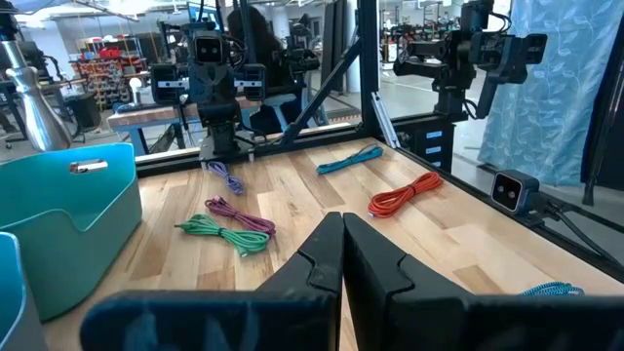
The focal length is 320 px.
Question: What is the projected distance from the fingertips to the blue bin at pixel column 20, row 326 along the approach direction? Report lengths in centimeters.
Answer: 8.2 centimeters from the fingertips.

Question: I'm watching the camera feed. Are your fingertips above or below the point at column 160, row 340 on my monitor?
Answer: In the 2D image, the fingertips are above the point at column 160, row 340.

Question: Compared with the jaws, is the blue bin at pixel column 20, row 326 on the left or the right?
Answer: I'd say left.

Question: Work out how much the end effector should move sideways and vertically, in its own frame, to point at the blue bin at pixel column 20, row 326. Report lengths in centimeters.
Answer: The gripper should go 22.6 centimeters left and 12.5 centimeters down.

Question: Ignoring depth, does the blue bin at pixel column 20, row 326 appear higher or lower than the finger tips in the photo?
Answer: In the photo, the blue bin at pixel column 20, row 326 appears lower than the finger tips.

